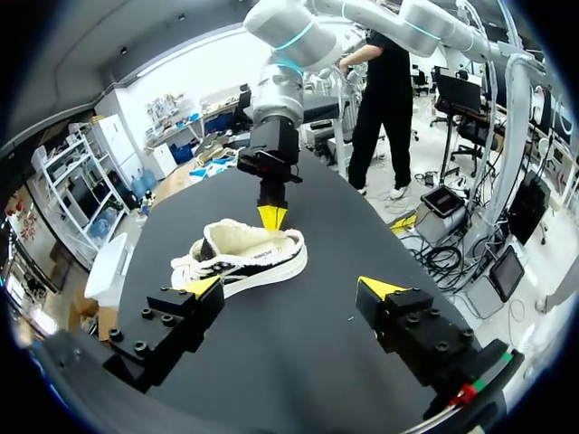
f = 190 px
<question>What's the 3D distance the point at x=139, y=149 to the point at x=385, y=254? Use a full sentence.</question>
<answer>A straight line from the point at x=139, y=149 to the point at x=385, y=254 would be 15.7 ft long.</answer>
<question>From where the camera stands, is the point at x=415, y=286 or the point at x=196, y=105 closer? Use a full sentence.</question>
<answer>Between the point at x=415, y=286 and the point at x=196, y=105, the one more in the foreground is the point at x=415, y=286.</answer>
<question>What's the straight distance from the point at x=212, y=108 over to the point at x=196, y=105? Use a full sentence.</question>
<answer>The point at x=196, y=105 lies at a distance from the point at x=212, y=108 of about 1.5 ft.</answer>
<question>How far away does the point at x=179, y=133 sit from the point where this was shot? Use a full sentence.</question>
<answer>The point at x=179, y=133 has a depth from the camera of 11.7 ft.</answer>
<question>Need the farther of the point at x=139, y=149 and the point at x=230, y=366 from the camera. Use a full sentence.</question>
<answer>Of the pair the point at x=139, y=149 and the point at x=230, y=366, the one farther out is the point at x=139, y=149.</answer>
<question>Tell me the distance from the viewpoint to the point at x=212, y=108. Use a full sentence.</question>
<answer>From the viewpoint of this photo, the point at x=212, y=108 is 11.3 ft away.</answer>
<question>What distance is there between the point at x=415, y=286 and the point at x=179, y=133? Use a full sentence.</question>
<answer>The point at x=415, y=286 and the point at x=179, y=133 are 15.5 ft apart.</answer>
